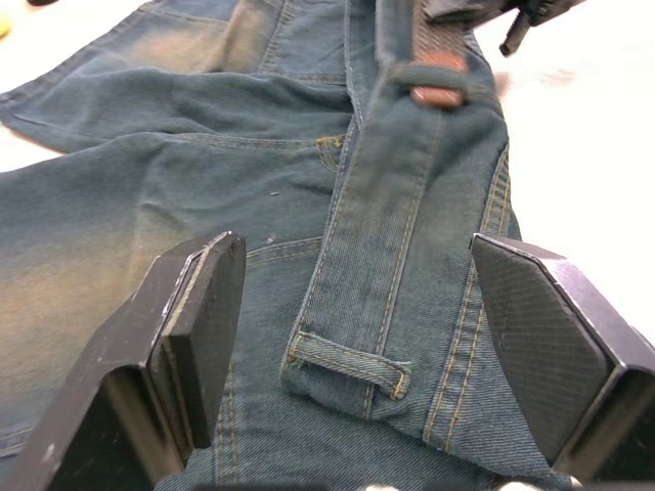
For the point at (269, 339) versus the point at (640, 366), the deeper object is the point at (269, 339).
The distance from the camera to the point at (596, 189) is 242 mm.
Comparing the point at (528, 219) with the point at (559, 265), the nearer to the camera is the point at (559, 265).
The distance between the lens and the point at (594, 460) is 64 mm.
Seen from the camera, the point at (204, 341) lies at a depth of 68 mm.
